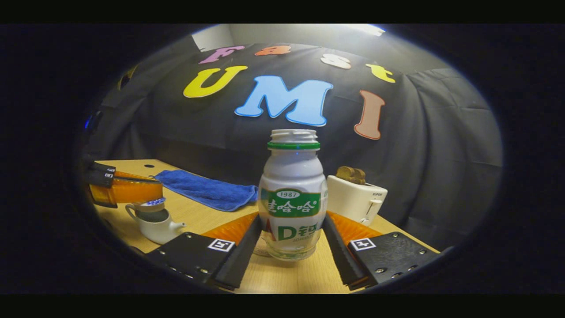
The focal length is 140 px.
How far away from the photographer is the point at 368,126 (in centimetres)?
46.8

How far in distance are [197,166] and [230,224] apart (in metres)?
0.546

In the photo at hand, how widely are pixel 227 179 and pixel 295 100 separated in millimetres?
461

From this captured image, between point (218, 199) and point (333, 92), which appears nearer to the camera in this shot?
point (218, 199)

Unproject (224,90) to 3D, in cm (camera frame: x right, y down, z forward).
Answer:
(-26.9, -41.7, 46.0)

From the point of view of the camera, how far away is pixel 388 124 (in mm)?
455

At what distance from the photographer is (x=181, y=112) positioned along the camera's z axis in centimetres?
47.7

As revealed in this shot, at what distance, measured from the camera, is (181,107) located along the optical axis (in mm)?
472

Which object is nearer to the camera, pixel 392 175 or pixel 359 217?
pixel 359 217

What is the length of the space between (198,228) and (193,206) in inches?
3.89

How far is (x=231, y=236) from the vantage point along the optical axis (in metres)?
0.089

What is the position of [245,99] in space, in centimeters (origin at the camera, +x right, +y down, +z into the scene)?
(-15.7, -33.2, 46.7)

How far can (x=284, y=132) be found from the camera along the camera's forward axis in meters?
0.100

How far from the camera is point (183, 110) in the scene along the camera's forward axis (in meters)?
0.475

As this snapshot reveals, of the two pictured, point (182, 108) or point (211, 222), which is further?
point (182, 108)

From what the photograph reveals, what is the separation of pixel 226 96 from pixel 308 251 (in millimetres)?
651

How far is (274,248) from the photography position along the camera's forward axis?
0.400 ft
